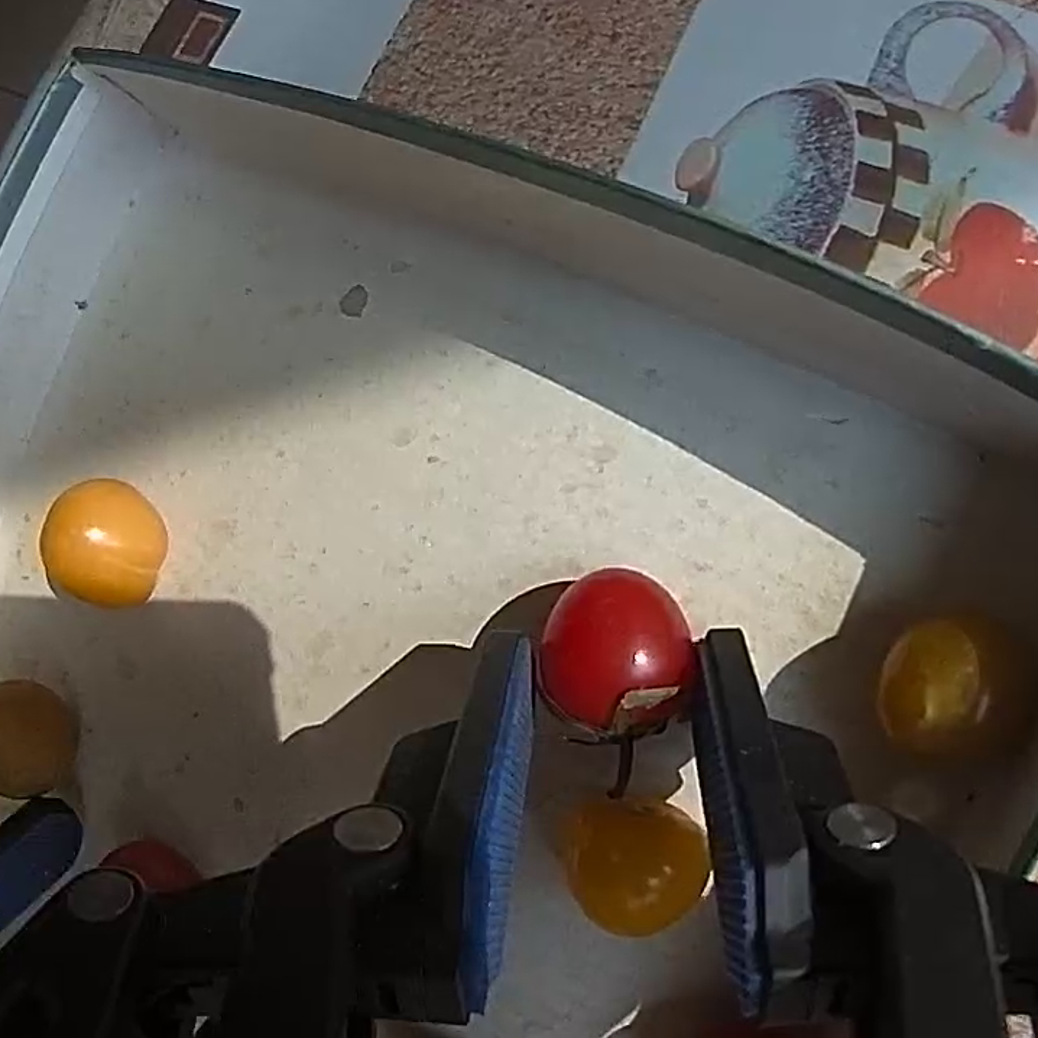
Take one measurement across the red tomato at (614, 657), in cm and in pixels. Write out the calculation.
Physical size: about 2.2 cm
Opposite edges: (580, 726), (653, 580)
Size in pixels = sqrt((653 - 580)^2 + (726 - 580)^2) = 163 px
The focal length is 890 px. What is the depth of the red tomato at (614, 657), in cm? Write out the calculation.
Depth = focal length * physical size / size in pixels = 890 * 2.2 / 163 = 12.0 cm
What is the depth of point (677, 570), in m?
0.133
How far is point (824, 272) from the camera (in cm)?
10.2
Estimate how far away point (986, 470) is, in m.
0.123
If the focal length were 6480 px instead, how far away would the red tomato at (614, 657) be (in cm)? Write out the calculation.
Depth = focal length * physical size / size in pixels = 6480 * 2.2 / 163 = 87.5 cm
